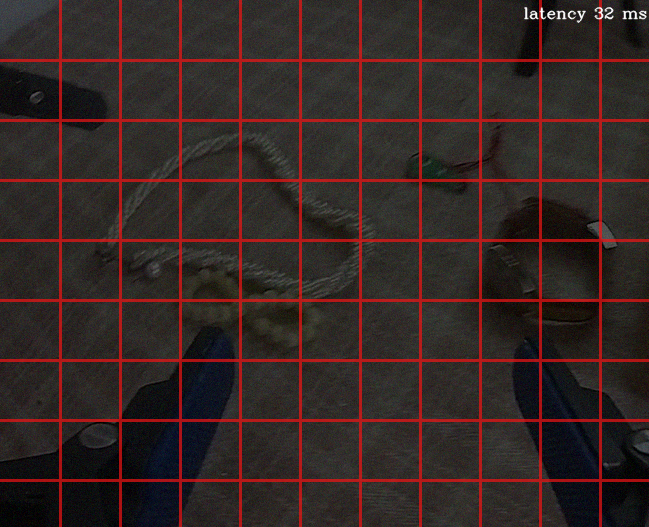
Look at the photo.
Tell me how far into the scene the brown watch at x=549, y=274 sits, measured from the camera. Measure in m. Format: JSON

{"result_m": 0.222}

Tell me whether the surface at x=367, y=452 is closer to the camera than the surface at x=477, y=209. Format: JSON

{"result": true}

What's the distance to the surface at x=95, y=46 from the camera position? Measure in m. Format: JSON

{"result_m": 0.401}

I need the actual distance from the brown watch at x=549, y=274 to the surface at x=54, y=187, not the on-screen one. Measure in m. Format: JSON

{"result_m": 0.301}

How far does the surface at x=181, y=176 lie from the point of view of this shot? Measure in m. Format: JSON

{"result_m": 0.293}

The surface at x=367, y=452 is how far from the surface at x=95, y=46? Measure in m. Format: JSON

{"result_m": 0.403}

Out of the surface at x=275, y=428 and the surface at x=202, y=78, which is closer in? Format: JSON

{"result": "surface at x=275, y=428"}

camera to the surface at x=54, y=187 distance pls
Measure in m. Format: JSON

{"result_m": 0.308}

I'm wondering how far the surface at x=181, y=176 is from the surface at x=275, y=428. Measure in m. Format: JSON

{"result_m": 0.161}

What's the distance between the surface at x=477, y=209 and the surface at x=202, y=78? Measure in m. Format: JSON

{"result_m": 0.218}

